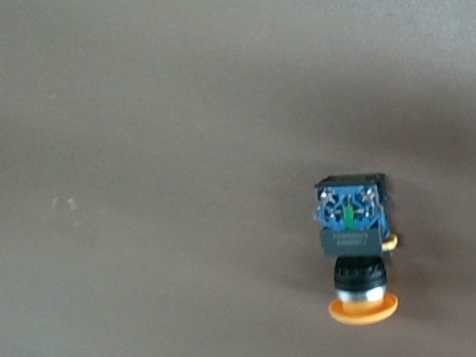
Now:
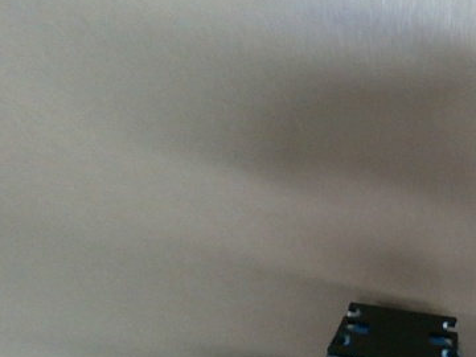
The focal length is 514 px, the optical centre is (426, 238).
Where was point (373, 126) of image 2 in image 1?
[331, 61]
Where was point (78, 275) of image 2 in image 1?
[175, 155]
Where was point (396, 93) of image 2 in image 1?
[341, 43]
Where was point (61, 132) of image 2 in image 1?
[168, 73]
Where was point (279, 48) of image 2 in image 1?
[281, 22]
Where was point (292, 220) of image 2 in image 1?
[291, 116]
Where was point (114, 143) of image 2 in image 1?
[196, 78]
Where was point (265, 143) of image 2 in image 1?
[275, 73]
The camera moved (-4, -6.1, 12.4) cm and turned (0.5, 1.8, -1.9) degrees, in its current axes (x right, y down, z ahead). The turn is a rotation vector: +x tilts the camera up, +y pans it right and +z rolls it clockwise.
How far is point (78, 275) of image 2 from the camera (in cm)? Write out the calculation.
Match in image 1: (175, 155)
Lens distortion: small
With the camera's turn undone = (175, 155) rotated by (-0.5, -1.8, 1.9) degrees = (158, 150)
Disparity in y = 150 - 275 = -125 px
Pixels from centre = 150 - 238 = -88 px
Depth = (focal length * move down - pixels from centre * move ahead) / disparity = (514 * (-6.1) - (-88) * 12.4) / (-125) = (-3135.4 - (-1091.2)) / (-125) = -2044.2 / (-125) = 16.4 cm
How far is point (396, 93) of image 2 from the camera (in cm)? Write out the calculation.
Match in image 1: (341, 43)
Lens distortion: small
With the camera's turn undone = (341, 43) rotated by (-0.5, -1.8, 1.9) degrees = (331, 44)
Disparity in x = 331 - 396 = -65 px
Pixels from centre = 331 - 426 = -95 px
Depth = (focal length * move right - pixels from centre * move ahead) / disparity = (514 * (-4) - (-95) * 12.4) / (-65) = (-2056 - (-1178)) / (-65) = -878 / (-65) = 13.5 cm
